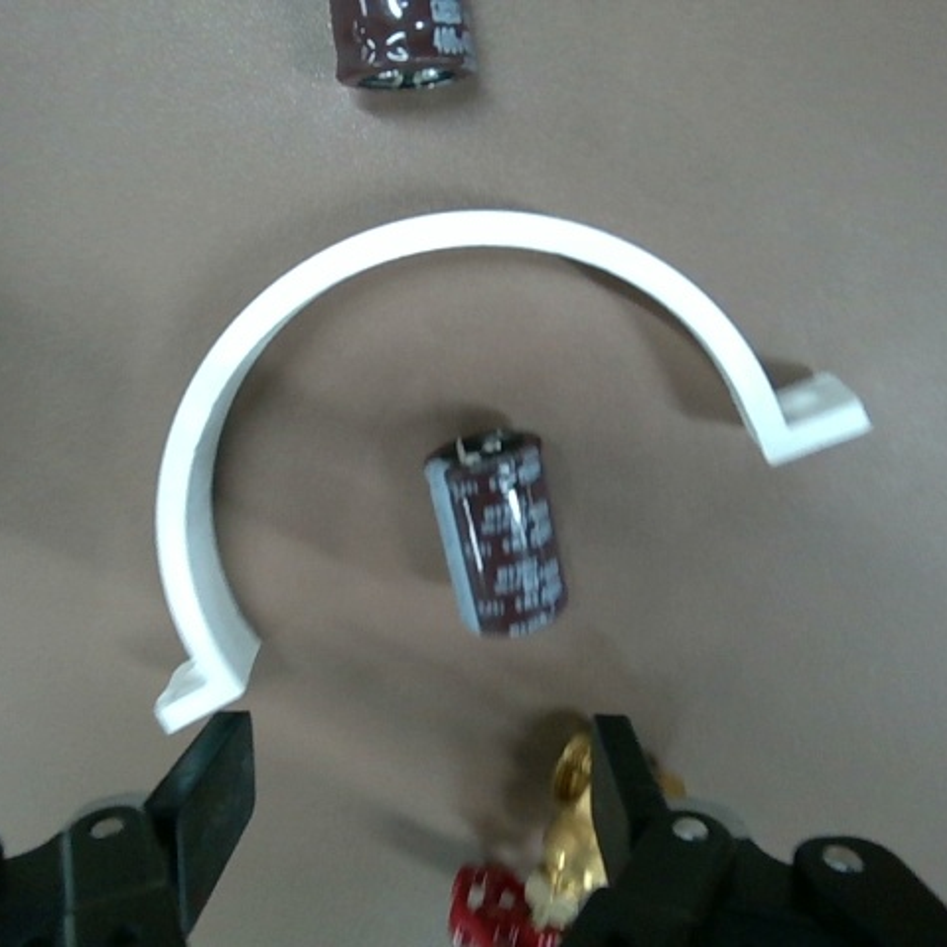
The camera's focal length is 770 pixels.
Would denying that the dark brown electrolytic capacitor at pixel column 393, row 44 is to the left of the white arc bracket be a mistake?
Yes

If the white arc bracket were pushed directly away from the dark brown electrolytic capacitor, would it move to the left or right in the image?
Right

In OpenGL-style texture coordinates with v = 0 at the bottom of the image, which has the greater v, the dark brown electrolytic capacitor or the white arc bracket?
The dark brown electrolytic capacitor

